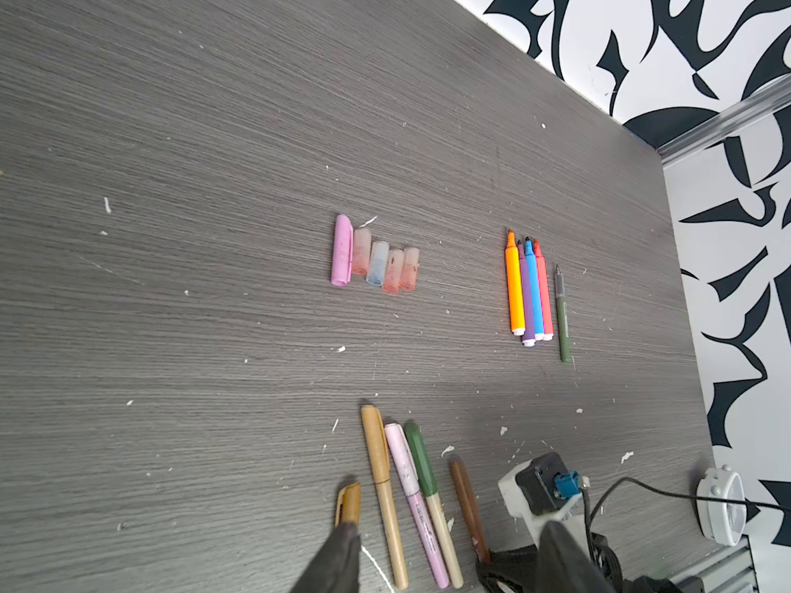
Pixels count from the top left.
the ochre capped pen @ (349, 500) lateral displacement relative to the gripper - left 70 mm
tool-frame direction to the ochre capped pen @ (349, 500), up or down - down
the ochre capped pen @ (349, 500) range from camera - 303 mm
